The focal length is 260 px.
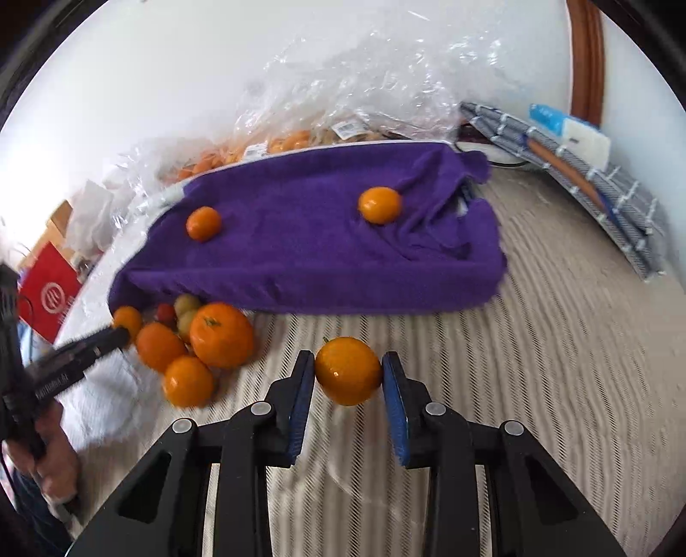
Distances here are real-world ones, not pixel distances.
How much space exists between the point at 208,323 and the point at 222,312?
0.012m

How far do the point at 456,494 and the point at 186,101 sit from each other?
642 mm

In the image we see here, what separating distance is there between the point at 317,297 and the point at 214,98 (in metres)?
0.490

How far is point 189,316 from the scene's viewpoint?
0.166 metres

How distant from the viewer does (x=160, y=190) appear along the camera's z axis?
0.344 meters

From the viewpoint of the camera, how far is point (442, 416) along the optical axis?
70 millimetres

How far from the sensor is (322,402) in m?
0.138

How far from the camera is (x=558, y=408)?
0.341 feet

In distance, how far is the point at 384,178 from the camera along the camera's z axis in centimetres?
26.3

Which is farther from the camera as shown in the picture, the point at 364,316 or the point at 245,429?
the point at 364,316

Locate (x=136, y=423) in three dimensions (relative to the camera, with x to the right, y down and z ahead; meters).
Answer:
(-0.159, 0.101, 0.134)

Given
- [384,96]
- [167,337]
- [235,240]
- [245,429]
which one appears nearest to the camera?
[245,429]

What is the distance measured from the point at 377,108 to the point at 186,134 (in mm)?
410

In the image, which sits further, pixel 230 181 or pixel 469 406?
pixel 230 181

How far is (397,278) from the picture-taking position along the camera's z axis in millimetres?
145

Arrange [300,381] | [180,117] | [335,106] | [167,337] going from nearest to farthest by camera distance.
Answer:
1. [300,381]
2. [167,337]
3. [335,106]
4. [180,117]

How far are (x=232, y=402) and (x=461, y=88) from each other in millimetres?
386

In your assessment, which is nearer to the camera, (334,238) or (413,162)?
(334,238)

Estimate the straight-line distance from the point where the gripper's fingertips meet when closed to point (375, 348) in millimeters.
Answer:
31

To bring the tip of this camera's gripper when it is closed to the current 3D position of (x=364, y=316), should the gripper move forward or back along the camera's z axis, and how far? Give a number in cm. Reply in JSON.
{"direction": "forward", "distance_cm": 4.1}

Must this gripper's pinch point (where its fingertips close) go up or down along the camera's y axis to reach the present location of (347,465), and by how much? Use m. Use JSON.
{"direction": "down", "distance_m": 0.052}

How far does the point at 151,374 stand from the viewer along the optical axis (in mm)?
165

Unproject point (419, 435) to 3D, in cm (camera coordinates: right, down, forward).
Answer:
(2.2, 4.2, 6.7)

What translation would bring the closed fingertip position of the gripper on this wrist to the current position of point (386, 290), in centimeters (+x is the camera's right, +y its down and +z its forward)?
(2.2, -3.7, 2.2)

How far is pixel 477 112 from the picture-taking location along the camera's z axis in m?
0.261

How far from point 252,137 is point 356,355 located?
442 mm

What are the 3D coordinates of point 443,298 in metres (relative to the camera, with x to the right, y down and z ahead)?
(0.057, 0.004, 0.148)
